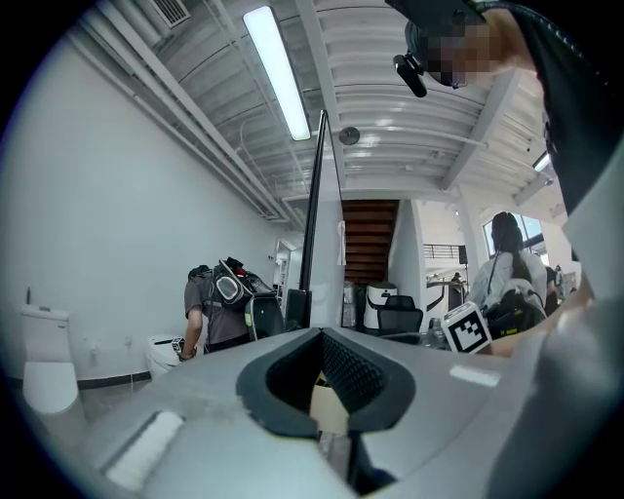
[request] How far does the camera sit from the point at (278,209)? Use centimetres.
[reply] 284.7 centimetres
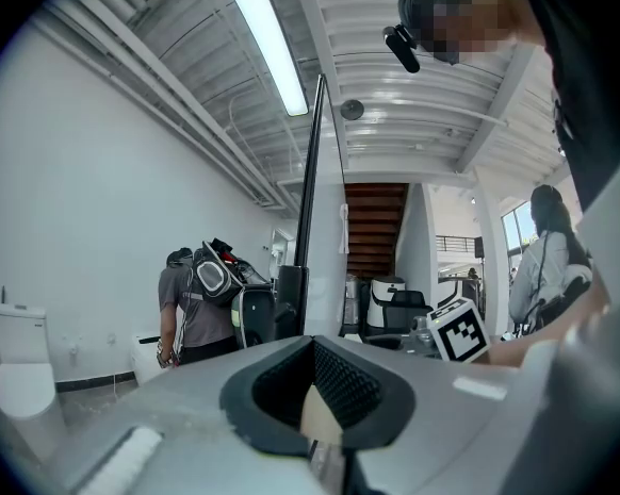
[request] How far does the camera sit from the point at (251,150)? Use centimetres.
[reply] 212.4 centimetres
